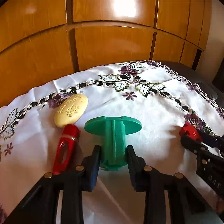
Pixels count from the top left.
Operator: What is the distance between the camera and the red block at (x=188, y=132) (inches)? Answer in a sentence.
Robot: The distance from the camera to the red block at (x=188, y=132) is 5.5 inches.
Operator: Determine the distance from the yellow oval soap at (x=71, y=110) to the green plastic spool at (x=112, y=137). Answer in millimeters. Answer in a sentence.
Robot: The distance from the yellow oval soap at (x=71, y=110) to the green plastic spool at (x=112, y=137) is 82 millimeters.
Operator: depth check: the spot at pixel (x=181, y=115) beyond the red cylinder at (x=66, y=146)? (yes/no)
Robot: Yes.
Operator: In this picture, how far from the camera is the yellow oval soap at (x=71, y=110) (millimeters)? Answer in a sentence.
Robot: The yellow oval soap at (x=71, y=110) lies at roughly 153 millimeters from the camera.
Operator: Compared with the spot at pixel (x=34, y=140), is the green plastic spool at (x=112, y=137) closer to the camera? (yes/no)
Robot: Yes.
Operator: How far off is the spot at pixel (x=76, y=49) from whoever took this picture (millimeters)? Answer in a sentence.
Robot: Measured from the camera, the spot at pixel (x=76, y=49) is 296 millimeters away.
